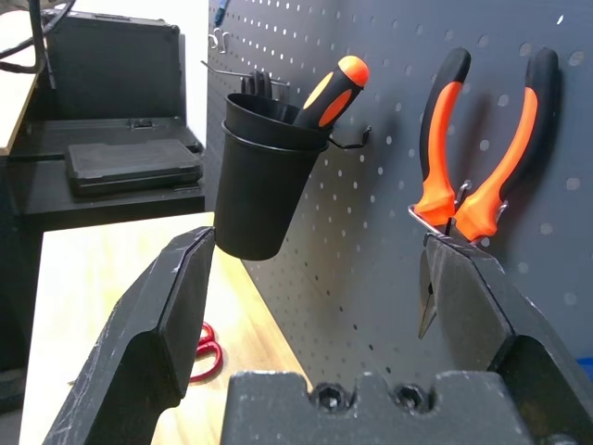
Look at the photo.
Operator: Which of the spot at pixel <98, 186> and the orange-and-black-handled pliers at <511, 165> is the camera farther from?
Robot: The spot at pixel <98, 186>
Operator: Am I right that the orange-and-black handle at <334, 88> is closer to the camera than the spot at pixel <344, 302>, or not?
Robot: Yep
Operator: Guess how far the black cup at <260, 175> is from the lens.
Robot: 262 mm
